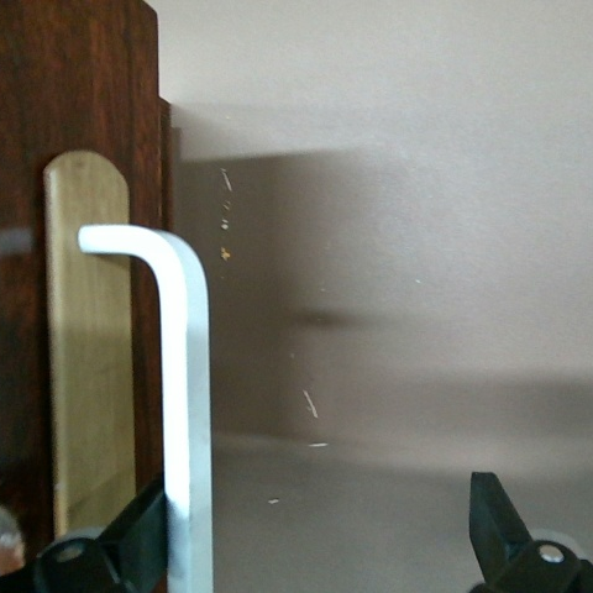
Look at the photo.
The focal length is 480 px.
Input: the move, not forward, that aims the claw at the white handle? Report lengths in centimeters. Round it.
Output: Left: 4 cm, then up: 7 cm.
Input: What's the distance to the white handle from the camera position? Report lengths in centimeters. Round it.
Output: Approximately 13 cm.
